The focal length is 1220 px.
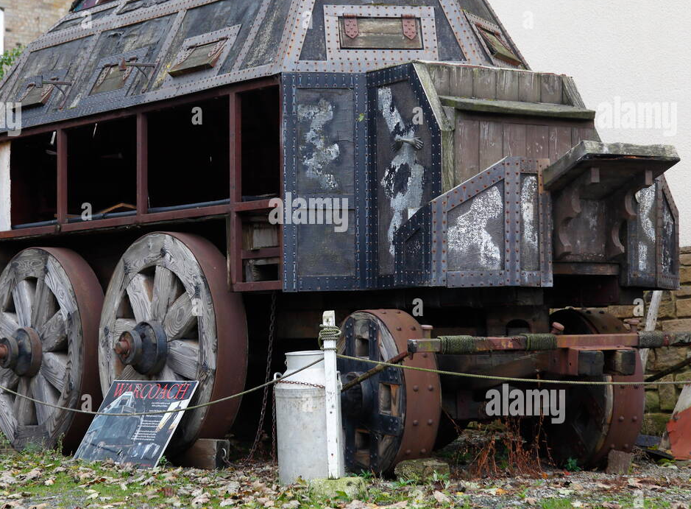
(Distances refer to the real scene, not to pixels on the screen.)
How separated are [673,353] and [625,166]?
11.5 feet

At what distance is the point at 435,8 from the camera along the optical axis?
342 inches

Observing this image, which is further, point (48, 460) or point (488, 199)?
point (48, 460)

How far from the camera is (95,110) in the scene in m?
9.96

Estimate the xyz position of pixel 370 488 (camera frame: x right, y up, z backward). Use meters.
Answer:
(0.15, -1.38, -7.23)

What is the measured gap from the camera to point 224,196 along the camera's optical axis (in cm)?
1171

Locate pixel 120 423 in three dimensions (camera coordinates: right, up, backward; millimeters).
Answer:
(-1697, -1276, -9172)

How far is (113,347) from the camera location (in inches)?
376

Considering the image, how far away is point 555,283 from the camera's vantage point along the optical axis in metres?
8.63

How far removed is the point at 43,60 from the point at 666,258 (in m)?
6.04

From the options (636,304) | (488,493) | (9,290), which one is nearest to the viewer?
(488,493)

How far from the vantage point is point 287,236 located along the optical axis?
820 cm

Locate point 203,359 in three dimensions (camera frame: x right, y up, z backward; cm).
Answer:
(-103, -76, -884)

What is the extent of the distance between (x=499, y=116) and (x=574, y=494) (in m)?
2.46

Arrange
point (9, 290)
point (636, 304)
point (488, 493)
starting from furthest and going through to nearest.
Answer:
point (9, 290) > point (636, 304) > point (488, 493)

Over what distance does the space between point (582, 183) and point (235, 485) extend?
291 centimetres

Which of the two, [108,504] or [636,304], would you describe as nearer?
[108,504]

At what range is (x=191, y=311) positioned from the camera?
8.96 m

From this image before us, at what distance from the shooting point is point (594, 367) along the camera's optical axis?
741cm

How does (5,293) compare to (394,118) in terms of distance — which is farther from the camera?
(5,293)

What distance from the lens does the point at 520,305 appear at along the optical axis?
26.7ft

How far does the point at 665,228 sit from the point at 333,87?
8.32 feet

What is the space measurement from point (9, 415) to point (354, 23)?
4747 mm
